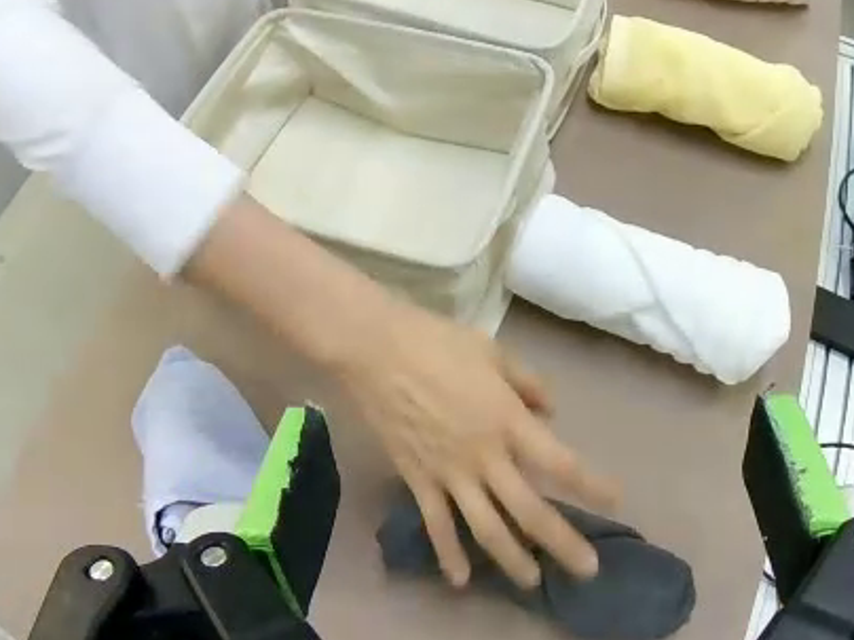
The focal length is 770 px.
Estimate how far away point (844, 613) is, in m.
0.082
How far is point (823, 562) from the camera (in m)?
0.091
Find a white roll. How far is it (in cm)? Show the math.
Pixel: (707, 309)
Endpoints: (518, 234), (783, 341)
Span in pixels = √((783 - 518)² + (341 - 234)²) = 286 px
True span ≈ 22.2 cm
Depth = focal length · true span / span in pixels = 770 · 22.2 / 286 = 59.8 cm
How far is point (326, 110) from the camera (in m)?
0.735
